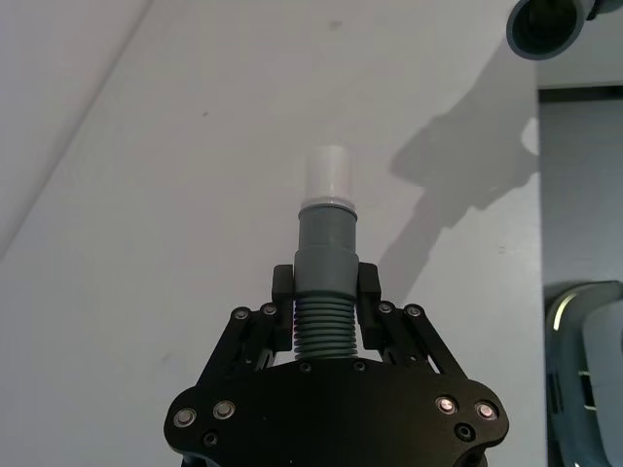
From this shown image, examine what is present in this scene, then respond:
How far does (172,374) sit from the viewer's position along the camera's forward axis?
0.291 m

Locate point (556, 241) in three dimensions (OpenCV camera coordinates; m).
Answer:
(0.614, 0.019, 0.951)

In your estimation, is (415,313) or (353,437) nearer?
(353,437)

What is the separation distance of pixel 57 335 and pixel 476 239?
13.92 inches

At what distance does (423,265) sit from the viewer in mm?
281

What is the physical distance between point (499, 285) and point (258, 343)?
19.6 centimetres

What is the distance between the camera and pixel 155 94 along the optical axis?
403mm

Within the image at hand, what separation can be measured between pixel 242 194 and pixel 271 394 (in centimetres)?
25.9

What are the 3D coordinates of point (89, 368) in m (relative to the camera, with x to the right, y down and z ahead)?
(-0.180, 0.109, 0.307)

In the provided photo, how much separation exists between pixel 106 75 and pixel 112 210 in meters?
0.178

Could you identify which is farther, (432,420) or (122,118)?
(122,118)

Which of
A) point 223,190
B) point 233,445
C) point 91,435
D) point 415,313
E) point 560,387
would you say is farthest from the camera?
point 560,387

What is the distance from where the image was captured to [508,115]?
1.054 feet

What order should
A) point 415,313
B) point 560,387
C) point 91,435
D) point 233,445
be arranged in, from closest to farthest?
1. point 233,445
2. point 415,313
3. point 91,435
4. point 560,387

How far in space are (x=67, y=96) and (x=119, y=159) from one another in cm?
11.0

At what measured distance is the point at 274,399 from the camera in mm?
101

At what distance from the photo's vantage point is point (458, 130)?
1.060 ft

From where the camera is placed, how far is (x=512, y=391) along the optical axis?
0.234 meters

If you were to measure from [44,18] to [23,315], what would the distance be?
29.0 centimetres

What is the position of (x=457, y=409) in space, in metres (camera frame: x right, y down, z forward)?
(0.038, 0.046, 0.100)

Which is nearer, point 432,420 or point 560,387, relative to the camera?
point 432,420

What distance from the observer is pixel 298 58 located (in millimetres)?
390

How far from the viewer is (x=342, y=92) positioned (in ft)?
1.190
